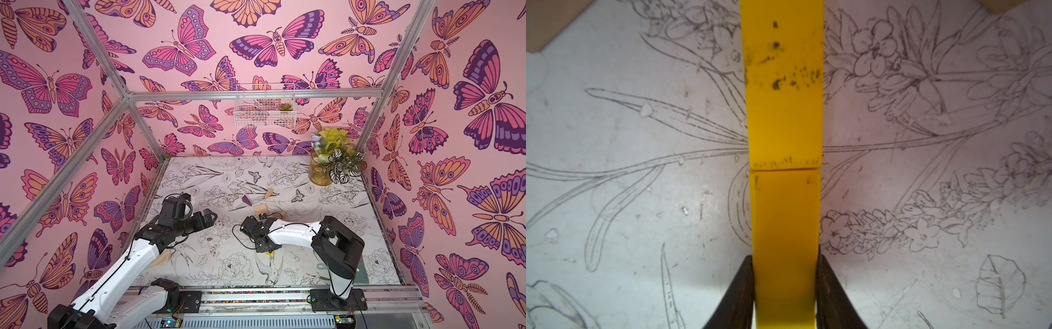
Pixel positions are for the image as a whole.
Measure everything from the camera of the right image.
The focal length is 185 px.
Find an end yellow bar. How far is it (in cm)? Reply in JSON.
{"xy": [785, 214], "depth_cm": 7.9}
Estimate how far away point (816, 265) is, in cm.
8.7
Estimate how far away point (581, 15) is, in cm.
7.3
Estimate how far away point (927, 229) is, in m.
0.10
